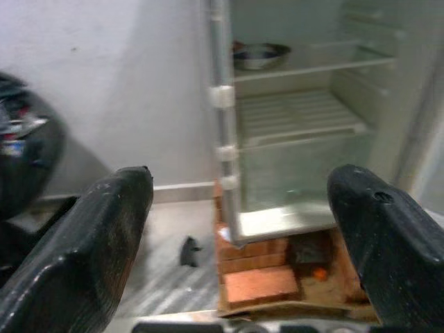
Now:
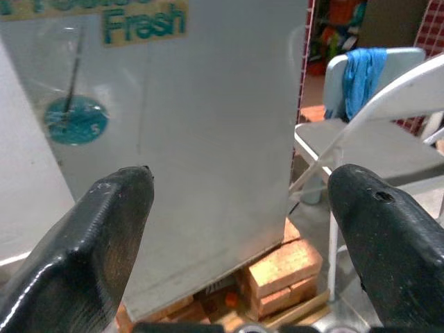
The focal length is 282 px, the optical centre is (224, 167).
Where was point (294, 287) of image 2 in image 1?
hidden
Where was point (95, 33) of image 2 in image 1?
out of view
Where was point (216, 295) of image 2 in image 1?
[304, 267]
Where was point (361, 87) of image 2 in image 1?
out of view
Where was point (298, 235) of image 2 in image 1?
hidden
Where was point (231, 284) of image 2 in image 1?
[318, 261]
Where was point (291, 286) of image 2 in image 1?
hidden
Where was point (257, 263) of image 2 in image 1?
hidden
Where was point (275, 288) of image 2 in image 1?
hidden
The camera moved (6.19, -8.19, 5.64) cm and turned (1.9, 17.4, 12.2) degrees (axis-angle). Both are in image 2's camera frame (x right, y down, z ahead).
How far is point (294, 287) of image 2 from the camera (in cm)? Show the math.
Same point in image 1: hidden, so can't triangulate
Estimated depth ~ 78.7 cm
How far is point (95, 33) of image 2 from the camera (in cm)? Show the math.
Same point in image 1: out of view, so can't triangulate
Estimated depth ~ 32.5 cm
